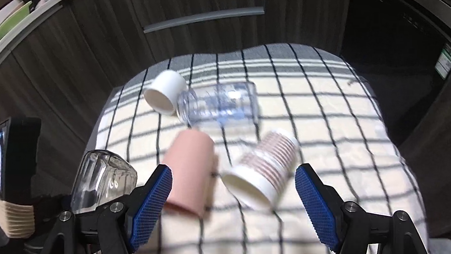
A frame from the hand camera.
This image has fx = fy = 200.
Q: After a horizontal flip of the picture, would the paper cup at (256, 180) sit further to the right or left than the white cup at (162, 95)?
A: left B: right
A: A
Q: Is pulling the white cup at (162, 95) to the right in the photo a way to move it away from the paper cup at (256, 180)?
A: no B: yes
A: A
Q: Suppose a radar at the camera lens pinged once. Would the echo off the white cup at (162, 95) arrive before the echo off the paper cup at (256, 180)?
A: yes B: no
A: B
